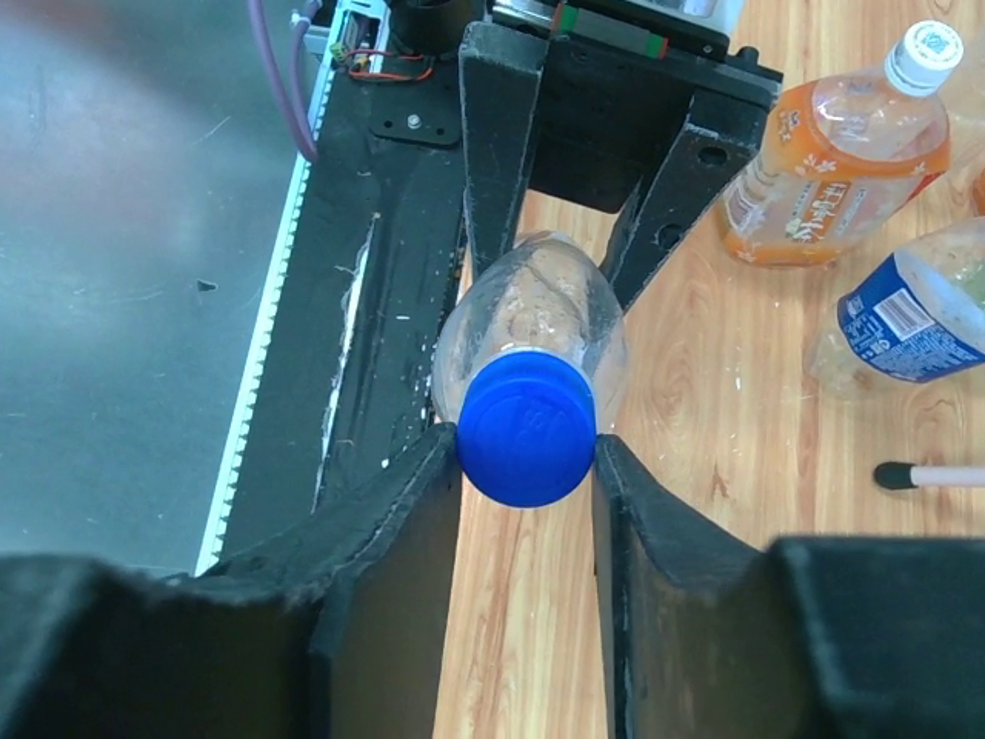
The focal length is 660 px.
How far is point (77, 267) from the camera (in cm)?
46.6
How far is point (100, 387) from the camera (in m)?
0.447
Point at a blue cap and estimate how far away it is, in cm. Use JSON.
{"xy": [528, 431], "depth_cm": 13.6}
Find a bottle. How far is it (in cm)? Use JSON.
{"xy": [528, 362], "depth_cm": 14.4}
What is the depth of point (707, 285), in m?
0.496
